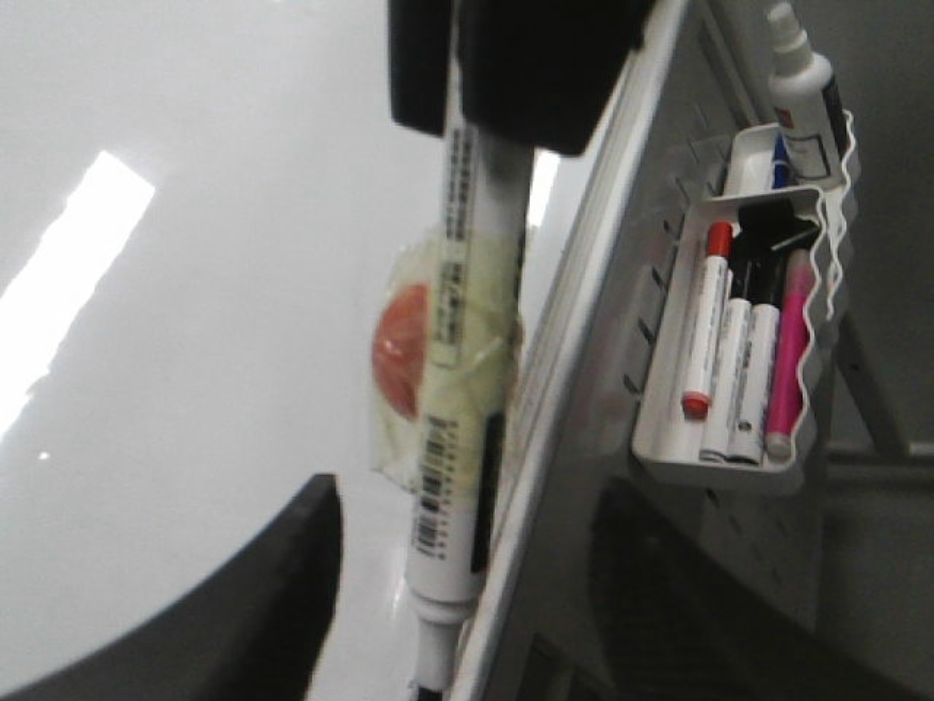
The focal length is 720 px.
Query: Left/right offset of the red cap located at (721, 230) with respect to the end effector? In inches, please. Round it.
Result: Just about 7 inches right.
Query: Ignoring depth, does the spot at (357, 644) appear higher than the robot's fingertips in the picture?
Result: No.
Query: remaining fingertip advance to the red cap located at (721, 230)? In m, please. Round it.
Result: Roughly 0.37 metres ahead of the tips.
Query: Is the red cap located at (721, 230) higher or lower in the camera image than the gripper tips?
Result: In the camera image, the red cap located at (721, 230) appears higher than the gripper tips.
